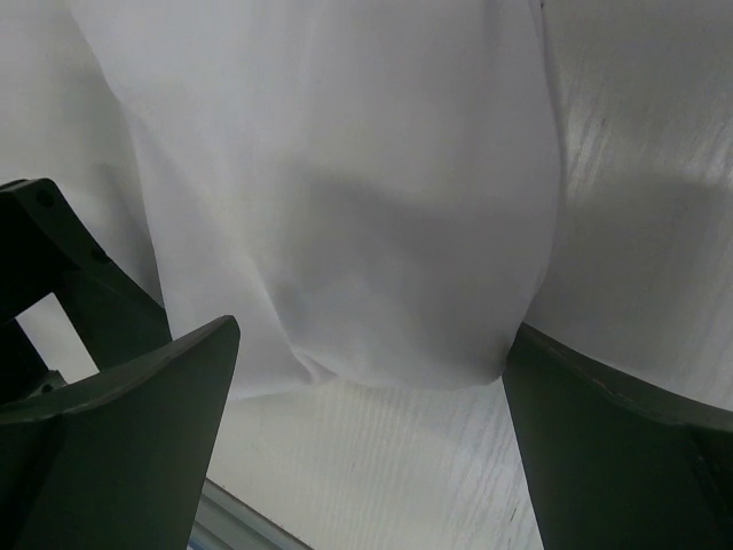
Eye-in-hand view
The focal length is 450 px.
I want to know how far pixel <662, 305> is from pixel <42, 31>.
A. 314 millimeters
B. 143 millimeters
C. 1502 millimeters
D. 687 millimeters
A
What's the camera depth reading for pixel <662, 305>?
A. 72 millimeters
B. 130 millimeters
C. 40 millimeters
D. 22 millimeters
B
Who's farther from the camera here, pixel <94, 417> or pixel <370, 238>?
A. pixel <370, 238>
B. pixel <94, 417>
A
Looking at this photo, what's the depth of pixel <596, 387>?
A. 188 millimeters
B. 88 millimeters
C. 41 millimeters
D. 404 millimeters
B
How much is the distance from pixel <598, 394> to pixel <94, 417>?
A. 90 millimeters
B. 44 millimeters
A
